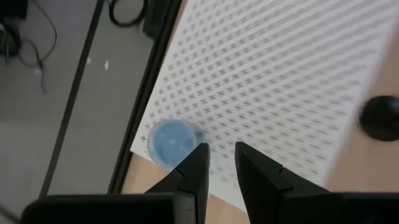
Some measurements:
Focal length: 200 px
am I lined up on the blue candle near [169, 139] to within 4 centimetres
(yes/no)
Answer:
no
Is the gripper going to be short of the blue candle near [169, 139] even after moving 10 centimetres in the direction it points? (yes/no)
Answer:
no
